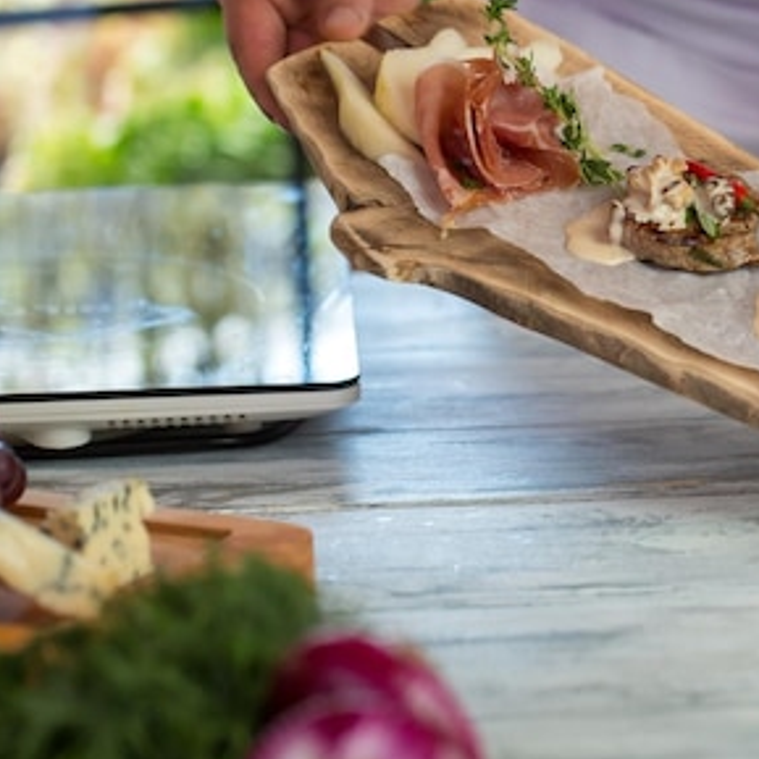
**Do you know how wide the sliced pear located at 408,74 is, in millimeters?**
43 millimeters.

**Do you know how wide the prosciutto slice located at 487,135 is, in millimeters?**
61 millimeters.

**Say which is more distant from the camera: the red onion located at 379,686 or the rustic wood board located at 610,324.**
The rustic wood board.

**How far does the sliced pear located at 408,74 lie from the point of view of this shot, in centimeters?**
154.2 centimeters.

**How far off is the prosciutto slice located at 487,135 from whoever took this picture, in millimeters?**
1507 millimeters.

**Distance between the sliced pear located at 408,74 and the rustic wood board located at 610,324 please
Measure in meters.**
0.194 meters.

